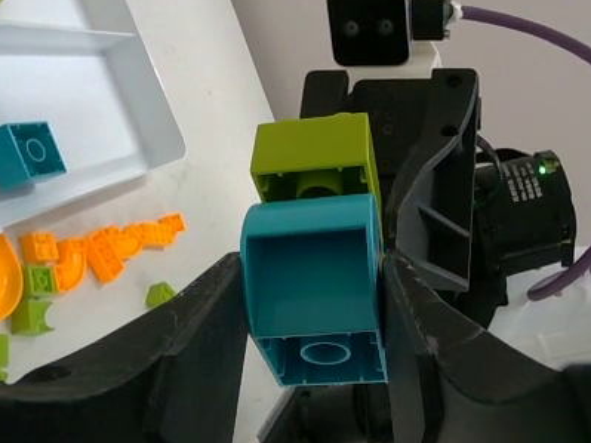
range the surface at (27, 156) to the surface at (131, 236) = 108 mm.
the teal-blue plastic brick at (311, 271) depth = 144 mm.
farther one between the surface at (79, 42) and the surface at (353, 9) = The surface at (79, 42).
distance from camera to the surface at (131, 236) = 417 mm.
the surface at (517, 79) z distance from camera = 732 mm.
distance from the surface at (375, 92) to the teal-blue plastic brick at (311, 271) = 162 mm.
